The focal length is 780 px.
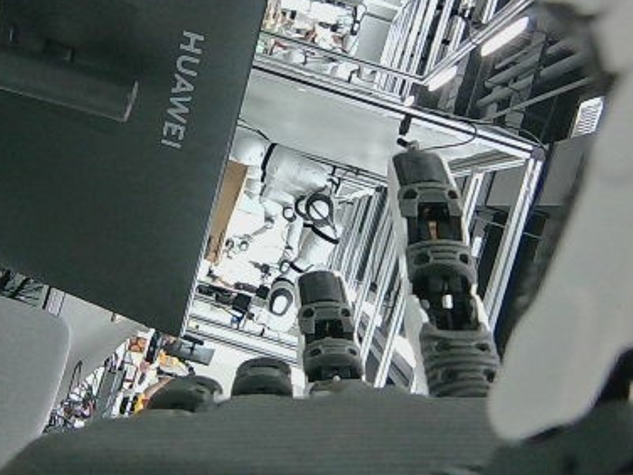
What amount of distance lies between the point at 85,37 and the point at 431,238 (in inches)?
20.55

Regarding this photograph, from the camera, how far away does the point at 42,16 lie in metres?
0.642

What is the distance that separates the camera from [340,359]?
0.227 m

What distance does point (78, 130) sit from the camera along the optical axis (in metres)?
0.686

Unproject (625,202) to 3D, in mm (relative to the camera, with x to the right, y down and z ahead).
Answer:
(29, -3, 75)

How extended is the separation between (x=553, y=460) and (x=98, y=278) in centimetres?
73.7

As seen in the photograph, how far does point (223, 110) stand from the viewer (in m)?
0.651

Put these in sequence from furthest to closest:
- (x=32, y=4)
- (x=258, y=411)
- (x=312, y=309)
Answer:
(x=32, y=4), (x=312, y=309), (x=258, y=411)

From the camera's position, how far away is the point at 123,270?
757mm

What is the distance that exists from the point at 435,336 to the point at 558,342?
0.109m

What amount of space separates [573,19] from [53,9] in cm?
62.7

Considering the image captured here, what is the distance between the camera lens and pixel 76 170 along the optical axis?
708 mm

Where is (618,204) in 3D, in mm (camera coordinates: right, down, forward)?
(29, -3, 76)

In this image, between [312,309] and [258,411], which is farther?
[312,309]

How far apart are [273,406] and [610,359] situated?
0.044 metres

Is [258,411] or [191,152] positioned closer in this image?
[258,411]

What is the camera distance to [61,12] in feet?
2.087

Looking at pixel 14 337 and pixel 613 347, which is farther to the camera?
pixel 14 337

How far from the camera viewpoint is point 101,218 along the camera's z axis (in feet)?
2.391

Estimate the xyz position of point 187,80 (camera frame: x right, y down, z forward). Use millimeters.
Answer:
(-107, -131, 642)

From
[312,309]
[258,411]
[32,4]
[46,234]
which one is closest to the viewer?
[258,411]

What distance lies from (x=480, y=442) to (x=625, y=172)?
0.034 m

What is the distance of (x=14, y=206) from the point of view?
0.747 m
